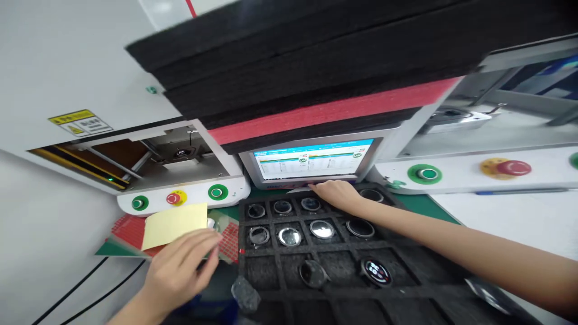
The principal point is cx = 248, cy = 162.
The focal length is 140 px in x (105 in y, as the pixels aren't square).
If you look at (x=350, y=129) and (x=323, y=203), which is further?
(x=323, y=203)

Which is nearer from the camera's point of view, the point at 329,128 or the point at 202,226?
the point at 329,128

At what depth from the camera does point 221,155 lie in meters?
0.331

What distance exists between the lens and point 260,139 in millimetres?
243

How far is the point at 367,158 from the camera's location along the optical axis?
11.65 inches

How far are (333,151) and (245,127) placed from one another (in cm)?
19.1

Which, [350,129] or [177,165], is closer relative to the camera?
[350,129]

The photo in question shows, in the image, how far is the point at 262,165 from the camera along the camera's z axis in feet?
1.105

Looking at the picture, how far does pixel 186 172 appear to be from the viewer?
18.61 inches

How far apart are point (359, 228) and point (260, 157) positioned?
273mm

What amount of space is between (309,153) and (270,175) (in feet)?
0.403

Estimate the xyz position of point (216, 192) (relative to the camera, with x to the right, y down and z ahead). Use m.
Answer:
(-0.088, 0.108, 0.394)

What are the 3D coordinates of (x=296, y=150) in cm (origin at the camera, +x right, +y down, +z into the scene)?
(9.5, -3.4, 28.8)

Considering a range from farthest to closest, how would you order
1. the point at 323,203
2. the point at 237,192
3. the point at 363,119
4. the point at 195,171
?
the point at 195,171 → the point at 237,192 → the point at 323,203 → the point at 363,119

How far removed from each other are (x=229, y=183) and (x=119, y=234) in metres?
0.390

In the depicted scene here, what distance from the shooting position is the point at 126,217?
1.614ft

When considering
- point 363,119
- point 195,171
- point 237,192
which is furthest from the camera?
point 195,171

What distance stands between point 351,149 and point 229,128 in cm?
23.9

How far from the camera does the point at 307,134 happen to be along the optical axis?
24.0 cm

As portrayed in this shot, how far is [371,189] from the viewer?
357 mm

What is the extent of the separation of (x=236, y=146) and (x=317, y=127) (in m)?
0.138

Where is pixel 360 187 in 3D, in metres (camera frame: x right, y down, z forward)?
(0.279, 0.082, 0.363)

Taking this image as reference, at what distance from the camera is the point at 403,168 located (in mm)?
329
